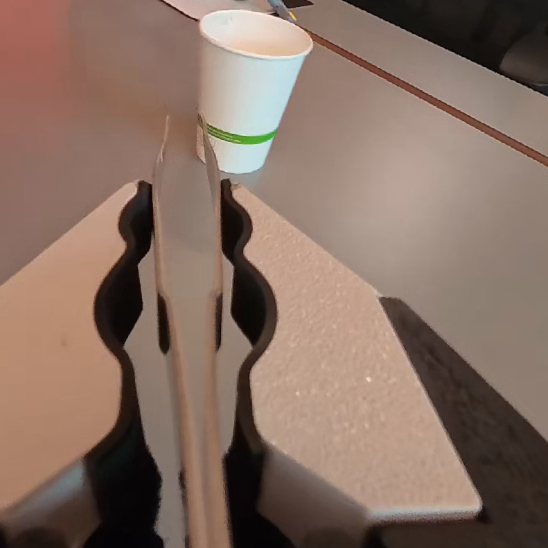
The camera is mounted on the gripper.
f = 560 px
which is deeper the spot at pixel (x=213, y=68) or the spot at pixel (x=392, y=102)

The spot at pixel (x=392, y=102)

What's the distance to the spot at pixel (x=341, y=519) from the camera position (inches)? No need to be exact.

Approximately 3 inches

For the log: distance between the spot at pixel (x=341, y=519) and the spot at pixel (x=454, y=130) (inches)? No need to be exact.

Approximately 24 inches

Taking depth into account, what's the distance between the spot at pixel (x=213, y=68) and the spot at pixel (x=392, y=102) (inches)? No need to be exact.

Approximately 12 inches

Where along the depth axis is the spot at pixel (x=454, y=130), counting from the camera (inches)? No need to be exact.

Approximately 25 inches

How far does the camera sit from the spot at pixel (x=185, y=303) (inches)? No need to be exact.

Approximately 14 inches

